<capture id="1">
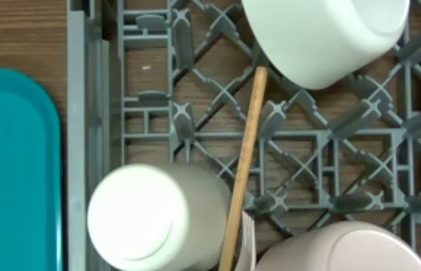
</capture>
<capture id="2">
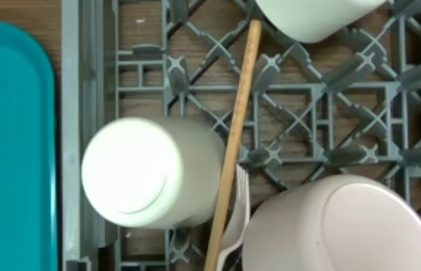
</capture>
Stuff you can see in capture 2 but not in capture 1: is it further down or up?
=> Down
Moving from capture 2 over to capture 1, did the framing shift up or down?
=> Up
